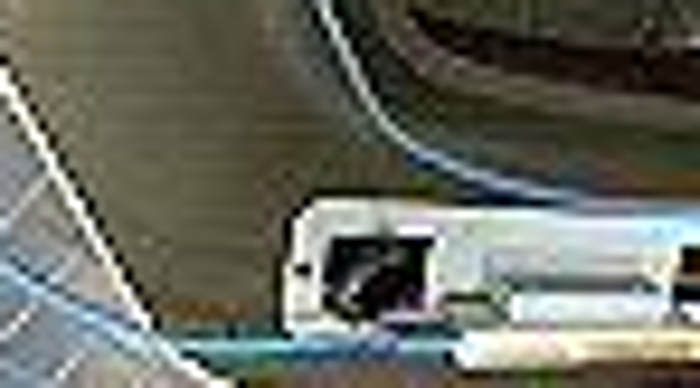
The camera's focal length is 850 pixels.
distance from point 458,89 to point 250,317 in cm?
11.0 centimeters
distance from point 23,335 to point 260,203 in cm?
40.8 centimeters
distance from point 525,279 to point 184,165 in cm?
13.2 centimeters
